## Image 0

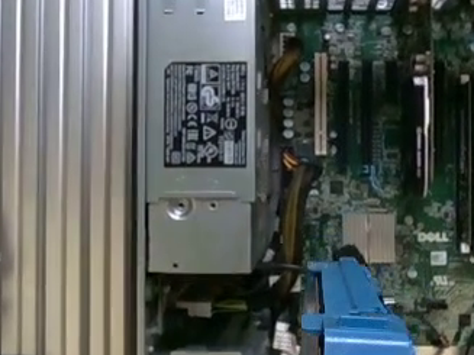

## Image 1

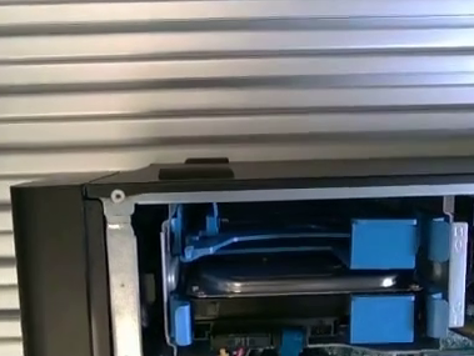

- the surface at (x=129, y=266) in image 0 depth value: 21.2 in.
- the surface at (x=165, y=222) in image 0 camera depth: 14.0 in.
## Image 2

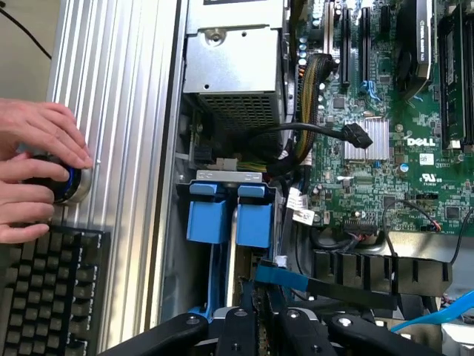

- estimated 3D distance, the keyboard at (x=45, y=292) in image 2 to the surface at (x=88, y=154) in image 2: 7.0 in.
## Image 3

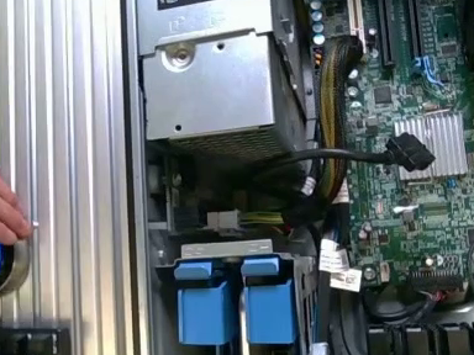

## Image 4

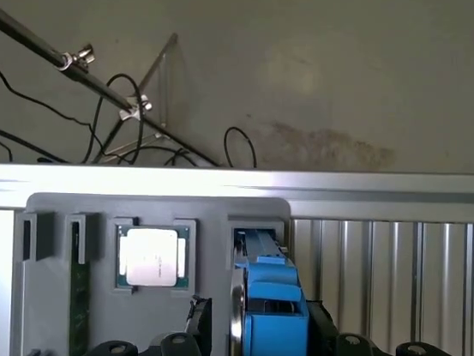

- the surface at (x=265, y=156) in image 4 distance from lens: 43.6 in.
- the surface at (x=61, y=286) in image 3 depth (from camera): 16.7 in.
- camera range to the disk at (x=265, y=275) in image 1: 8.3 in.
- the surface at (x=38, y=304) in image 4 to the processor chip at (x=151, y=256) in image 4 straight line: 4.0 in.
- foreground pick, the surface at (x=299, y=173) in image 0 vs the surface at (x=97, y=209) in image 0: The surface at (x=299, y=173) in image 0.
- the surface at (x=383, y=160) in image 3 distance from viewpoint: 10.6 in.
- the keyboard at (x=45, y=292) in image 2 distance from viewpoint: 13.5 in.
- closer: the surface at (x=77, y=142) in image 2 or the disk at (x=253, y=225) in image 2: The disk at (x=253, y=225) in image 2.
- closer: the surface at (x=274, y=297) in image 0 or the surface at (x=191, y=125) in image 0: The surface at (x=191, y=125) in image 0.
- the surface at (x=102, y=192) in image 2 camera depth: 15.3 in.
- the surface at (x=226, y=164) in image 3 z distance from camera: 11.7 in.
